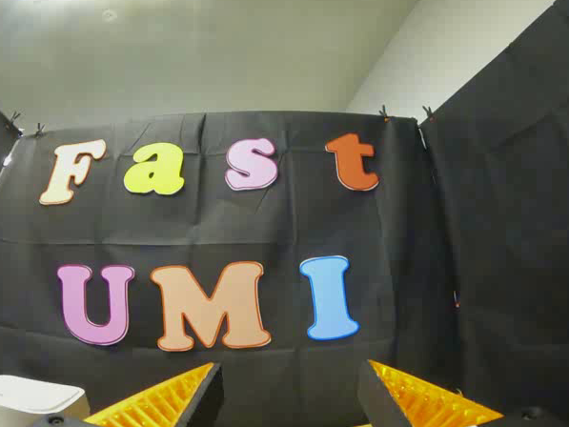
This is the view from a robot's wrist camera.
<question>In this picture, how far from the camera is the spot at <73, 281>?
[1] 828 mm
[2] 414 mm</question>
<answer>1</answer>
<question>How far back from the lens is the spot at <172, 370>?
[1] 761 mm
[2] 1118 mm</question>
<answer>1</answer>
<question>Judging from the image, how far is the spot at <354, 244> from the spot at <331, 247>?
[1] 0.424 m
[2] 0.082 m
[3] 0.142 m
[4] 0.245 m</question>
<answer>2</answer>
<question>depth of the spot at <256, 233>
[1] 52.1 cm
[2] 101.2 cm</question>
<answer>2</answer>
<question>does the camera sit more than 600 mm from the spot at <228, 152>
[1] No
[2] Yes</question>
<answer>2</answer>
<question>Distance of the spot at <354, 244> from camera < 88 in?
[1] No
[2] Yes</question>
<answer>2</answer>
